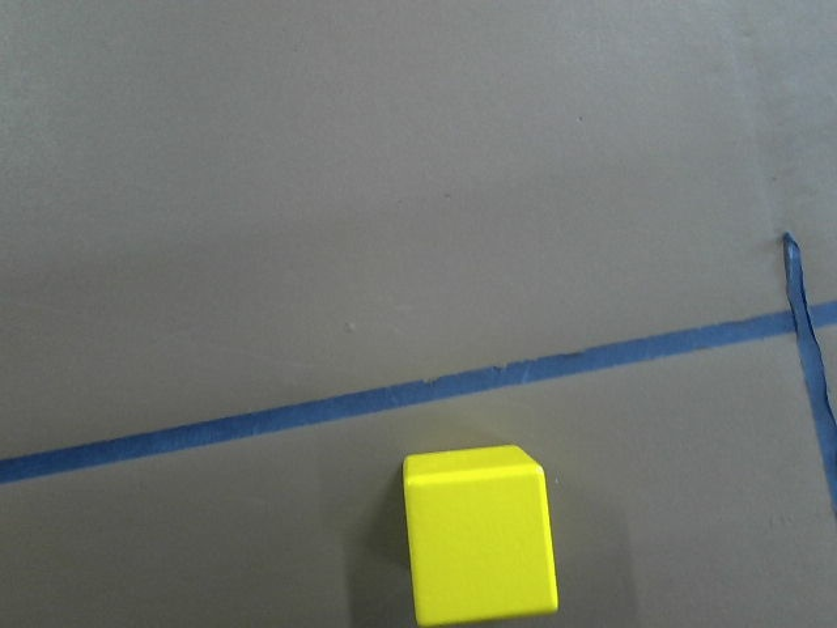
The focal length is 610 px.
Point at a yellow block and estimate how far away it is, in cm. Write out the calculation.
Location: (480, 534)
Endpoints: (408, 542), (549, 527)
Span in the image = sqrt((549 - 408)^2 + (542 - 527)^2) = 142 px
Physical span: about 4.8 cm
Depth = focal length * physical span / span in the image = 610 * 4.8 / 142 = 20.6 cm
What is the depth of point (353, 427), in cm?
25.4
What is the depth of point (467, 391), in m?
0.256
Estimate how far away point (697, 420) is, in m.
0.256
